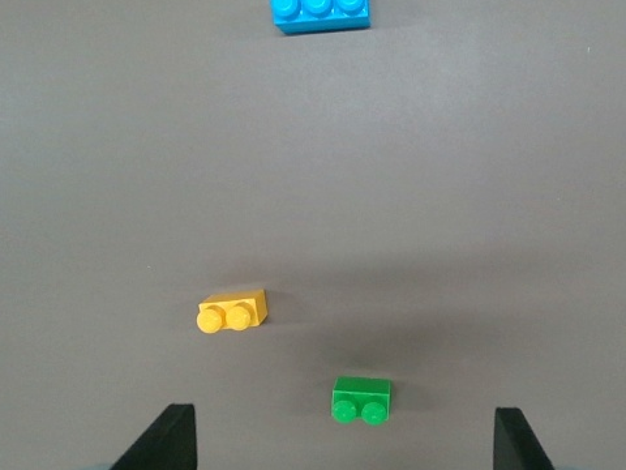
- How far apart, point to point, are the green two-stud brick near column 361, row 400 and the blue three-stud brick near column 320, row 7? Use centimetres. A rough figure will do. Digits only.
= 40
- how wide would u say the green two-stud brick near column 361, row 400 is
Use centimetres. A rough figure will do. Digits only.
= 6
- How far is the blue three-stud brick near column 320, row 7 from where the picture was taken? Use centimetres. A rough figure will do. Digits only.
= 48
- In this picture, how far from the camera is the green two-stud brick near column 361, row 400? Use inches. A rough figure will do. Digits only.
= 21
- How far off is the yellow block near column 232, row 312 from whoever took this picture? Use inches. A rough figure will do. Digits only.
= 21
